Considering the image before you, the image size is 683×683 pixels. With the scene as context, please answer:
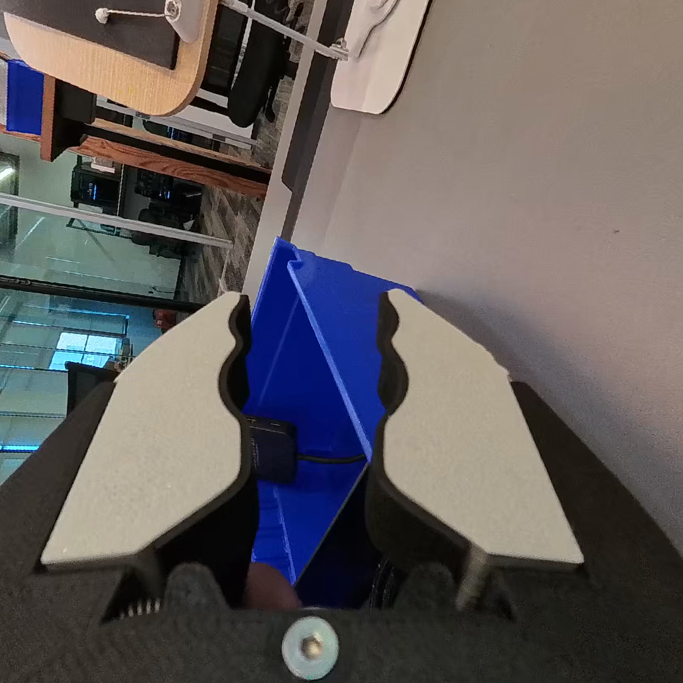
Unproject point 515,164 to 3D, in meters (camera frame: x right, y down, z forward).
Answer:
(0.092, -0.096, 0.251)

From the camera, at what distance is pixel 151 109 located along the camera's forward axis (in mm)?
371

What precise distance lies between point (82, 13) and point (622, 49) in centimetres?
40.8

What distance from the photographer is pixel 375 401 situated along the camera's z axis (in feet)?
0.569

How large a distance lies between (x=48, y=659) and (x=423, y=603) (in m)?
0.042

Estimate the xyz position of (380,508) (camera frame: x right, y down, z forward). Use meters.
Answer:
(0.006, 0.027, 0.074)

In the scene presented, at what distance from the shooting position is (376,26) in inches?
16.22

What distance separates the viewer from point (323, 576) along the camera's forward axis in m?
0.256

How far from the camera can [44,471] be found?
2.79 inches

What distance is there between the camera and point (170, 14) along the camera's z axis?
318mm

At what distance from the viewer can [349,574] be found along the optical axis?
0.268 m

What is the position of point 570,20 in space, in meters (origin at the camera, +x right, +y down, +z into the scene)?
(0.111, -0.159, 0.229)

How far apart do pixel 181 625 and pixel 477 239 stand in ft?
0.845

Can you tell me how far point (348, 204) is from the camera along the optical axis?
1.427 feet

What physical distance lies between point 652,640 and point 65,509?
0.078 metres

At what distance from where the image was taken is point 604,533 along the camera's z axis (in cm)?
6.8
